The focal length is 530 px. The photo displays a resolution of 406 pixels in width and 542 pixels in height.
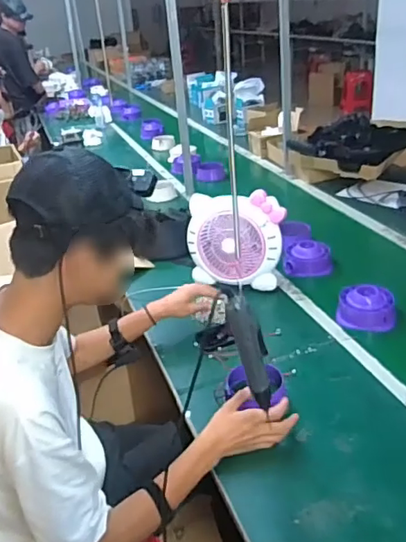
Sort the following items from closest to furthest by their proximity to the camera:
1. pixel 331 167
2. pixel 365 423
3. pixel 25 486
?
pixel 25 486 → pixel 365 423 → pixel 331 167

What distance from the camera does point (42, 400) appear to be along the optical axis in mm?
811

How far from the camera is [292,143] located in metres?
2.238

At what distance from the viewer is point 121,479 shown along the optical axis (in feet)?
3.727

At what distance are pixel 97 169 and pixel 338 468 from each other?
66.8 cm

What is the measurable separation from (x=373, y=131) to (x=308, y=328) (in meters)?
1.366

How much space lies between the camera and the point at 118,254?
84.4 cm

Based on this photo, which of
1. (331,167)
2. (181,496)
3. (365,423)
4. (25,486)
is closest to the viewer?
(25,486)

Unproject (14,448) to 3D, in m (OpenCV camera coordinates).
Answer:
(-0.280, 0.262, 0.790)

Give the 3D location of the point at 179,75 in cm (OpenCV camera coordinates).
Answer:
(-9.0, -72.8, 195.6)

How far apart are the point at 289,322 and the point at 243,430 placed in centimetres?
48.6

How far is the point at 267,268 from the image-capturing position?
1495 mm

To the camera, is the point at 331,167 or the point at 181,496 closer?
the point at 181,496

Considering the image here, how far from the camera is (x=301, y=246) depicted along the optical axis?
163.3 cm

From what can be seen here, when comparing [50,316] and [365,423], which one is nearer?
[50,316]

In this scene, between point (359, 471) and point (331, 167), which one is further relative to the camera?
point (331, 167)

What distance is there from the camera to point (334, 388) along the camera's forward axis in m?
1.135

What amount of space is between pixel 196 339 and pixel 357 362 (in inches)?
14.96

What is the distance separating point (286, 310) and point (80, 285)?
0.736 m

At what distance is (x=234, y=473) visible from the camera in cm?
96.2

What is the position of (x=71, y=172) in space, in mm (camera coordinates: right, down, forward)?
(-203, -152, 812)

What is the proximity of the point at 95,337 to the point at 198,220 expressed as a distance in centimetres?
45.9

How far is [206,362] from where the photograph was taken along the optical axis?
1247 millimetres
